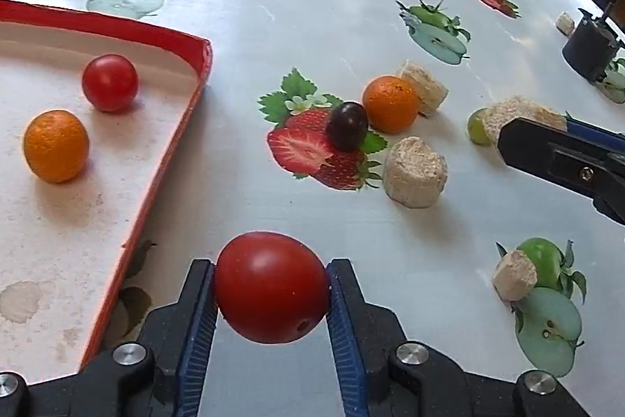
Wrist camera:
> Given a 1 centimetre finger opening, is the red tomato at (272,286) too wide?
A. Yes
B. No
A
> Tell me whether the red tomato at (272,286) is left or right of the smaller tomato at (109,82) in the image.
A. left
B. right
B
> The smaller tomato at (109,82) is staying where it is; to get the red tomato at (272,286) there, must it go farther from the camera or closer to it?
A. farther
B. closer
A
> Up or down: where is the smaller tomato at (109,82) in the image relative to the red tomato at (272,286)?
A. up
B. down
A
